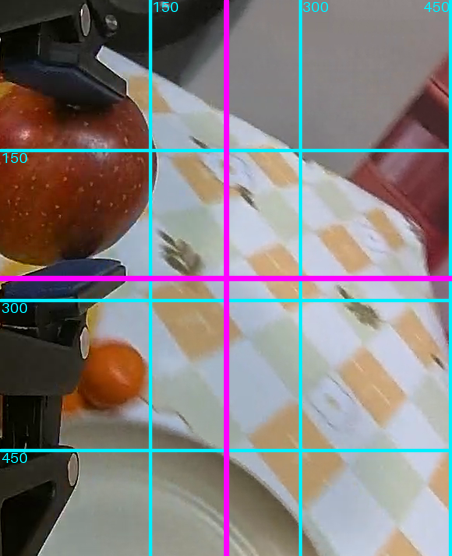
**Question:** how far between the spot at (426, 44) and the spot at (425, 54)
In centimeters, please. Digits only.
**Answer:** 2.3

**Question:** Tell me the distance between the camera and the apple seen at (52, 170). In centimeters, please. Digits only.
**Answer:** 12.3

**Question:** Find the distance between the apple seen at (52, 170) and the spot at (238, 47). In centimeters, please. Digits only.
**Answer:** 142.5

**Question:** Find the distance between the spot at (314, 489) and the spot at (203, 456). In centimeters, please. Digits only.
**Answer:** 9.7

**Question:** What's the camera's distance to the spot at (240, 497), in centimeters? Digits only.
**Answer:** 27.8

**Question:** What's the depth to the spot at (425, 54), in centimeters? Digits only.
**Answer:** 112.4

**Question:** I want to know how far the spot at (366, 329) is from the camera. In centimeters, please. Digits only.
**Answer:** 48.4

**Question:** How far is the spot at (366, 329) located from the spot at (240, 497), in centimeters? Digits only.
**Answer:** 24.4

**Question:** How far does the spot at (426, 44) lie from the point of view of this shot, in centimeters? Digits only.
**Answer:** 111.7

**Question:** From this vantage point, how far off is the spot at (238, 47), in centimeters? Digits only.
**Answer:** 142.6

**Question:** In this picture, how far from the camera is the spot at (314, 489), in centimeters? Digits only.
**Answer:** 33.7

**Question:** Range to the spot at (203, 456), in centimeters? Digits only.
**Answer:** 27.7

